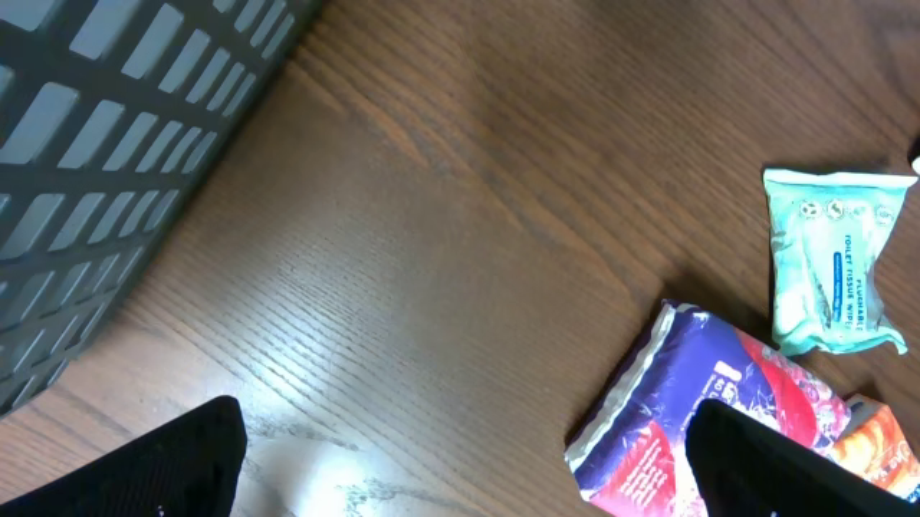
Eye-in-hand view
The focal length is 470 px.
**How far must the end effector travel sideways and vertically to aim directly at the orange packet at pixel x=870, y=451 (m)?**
right 0.270 and down 0.177

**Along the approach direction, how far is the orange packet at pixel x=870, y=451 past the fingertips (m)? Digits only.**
0.149

